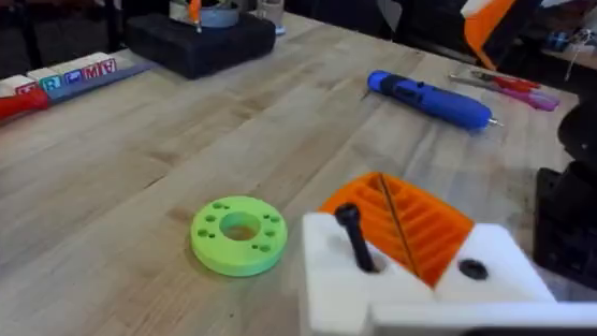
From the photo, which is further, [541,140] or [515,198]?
[541,140]

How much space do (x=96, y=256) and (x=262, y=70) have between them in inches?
18.53

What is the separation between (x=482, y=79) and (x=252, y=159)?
1.877 ft

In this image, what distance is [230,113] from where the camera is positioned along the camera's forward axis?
0.57 meters

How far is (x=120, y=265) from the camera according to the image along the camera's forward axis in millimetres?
332

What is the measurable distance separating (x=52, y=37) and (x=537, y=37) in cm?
312.7

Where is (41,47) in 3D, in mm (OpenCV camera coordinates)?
(-1839, -860, 2718)

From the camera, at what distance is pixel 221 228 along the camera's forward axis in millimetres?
368

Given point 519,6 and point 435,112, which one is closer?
point 519,6

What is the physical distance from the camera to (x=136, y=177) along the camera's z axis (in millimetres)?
426

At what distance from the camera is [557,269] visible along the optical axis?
0.40 m

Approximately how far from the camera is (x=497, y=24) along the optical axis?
256 millimetres

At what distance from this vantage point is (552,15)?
1.43 meters

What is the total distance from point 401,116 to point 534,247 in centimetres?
28.5

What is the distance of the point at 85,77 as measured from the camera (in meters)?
0.56

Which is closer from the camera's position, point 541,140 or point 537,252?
point 537,252

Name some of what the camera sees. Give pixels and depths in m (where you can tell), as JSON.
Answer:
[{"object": "blue screwdriver", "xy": [428, 101], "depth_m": 0.639}, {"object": "black screw", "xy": [352, 233]}]

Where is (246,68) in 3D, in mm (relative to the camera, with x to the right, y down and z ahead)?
(-96, -184, 713)
